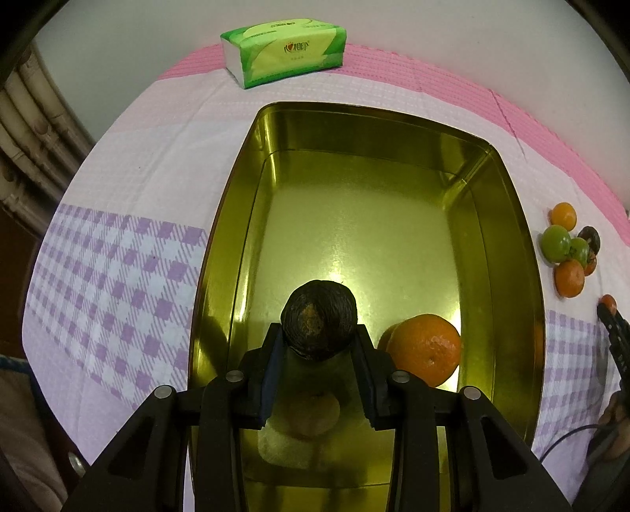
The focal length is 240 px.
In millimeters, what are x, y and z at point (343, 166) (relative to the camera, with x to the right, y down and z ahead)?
(21, -75, 170)

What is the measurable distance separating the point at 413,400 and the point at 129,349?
6.67 inches

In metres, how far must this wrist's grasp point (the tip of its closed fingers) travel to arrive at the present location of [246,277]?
0.05

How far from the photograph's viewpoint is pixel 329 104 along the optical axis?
0.432 feet

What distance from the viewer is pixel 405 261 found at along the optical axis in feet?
0.48

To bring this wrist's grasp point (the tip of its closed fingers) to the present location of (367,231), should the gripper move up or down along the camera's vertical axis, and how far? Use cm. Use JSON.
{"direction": "up", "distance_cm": 5.7}

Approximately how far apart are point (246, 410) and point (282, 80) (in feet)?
1.00

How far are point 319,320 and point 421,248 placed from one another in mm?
91

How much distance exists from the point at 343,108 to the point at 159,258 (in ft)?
0.53

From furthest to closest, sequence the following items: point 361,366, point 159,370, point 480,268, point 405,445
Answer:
point 480,268
point 159,370
point 361,366
point 405,445

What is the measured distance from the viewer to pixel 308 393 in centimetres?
10.6

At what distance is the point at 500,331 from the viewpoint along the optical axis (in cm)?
12.4

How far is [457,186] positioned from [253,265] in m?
0.17

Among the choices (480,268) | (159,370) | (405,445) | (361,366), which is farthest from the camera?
(480,268)

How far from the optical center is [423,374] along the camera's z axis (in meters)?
0.10

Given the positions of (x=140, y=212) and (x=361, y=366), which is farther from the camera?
(x=140, y=212)

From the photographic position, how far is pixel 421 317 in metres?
0.11

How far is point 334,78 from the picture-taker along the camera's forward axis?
0.22m

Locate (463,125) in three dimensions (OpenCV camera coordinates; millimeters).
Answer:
(171, -162, 207)

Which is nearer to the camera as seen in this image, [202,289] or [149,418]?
[149,418]

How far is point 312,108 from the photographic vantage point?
0.438ft

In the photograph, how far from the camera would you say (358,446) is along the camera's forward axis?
11.0 centimetres

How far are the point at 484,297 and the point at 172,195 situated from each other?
24.5 cm

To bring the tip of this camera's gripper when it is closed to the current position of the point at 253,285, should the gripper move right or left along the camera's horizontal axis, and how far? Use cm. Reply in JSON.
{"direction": "left", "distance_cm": 3.6}

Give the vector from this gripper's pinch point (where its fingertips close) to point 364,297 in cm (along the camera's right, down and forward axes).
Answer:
(2.9, -1.6, 0.9)

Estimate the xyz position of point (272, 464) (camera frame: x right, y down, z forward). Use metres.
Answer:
(-0.025, 0.116, 0.104)
